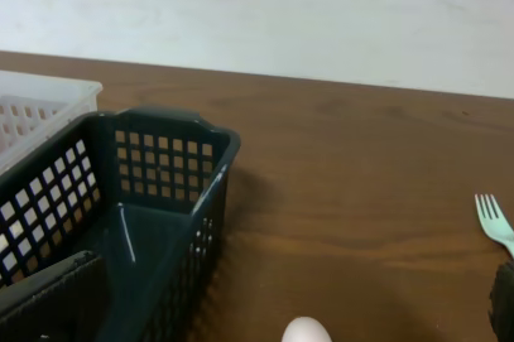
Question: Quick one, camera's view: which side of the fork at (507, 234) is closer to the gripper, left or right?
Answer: Left

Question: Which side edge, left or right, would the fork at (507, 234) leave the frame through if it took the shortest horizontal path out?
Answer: Right

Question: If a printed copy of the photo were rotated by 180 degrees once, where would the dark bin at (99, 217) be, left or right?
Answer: Right

